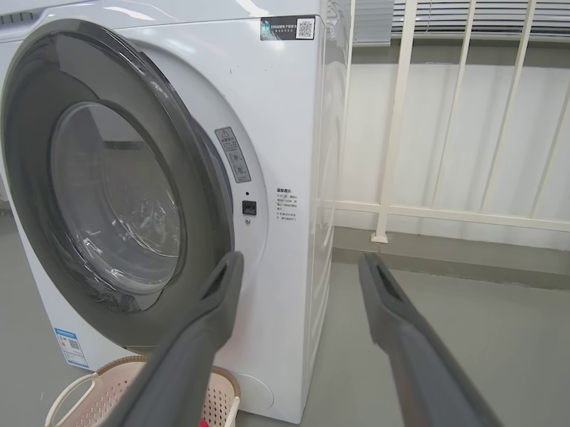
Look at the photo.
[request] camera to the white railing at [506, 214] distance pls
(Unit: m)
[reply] About 1.229 m from the camera.
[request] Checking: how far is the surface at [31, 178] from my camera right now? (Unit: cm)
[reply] It's about 51.3 cm away.
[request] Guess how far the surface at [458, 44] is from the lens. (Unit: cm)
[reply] 116.0 cm, roughly.
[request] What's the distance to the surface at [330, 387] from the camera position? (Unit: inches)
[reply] Estimated at 26.2 in.
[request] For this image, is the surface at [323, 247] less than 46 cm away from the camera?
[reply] nope
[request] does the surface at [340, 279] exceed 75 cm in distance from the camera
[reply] yep
